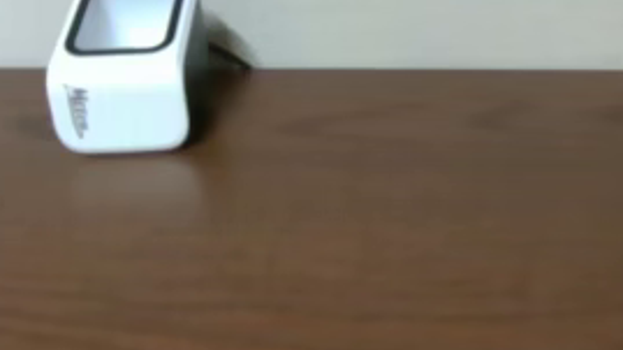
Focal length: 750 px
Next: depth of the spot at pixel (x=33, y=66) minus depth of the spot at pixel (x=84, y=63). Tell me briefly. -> Around 179 millimetres deeper.
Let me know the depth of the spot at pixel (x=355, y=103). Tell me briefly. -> 559 millimetres from the camera.
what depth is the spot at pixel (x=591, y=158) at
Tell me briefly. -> 454 millimetres from the camera.
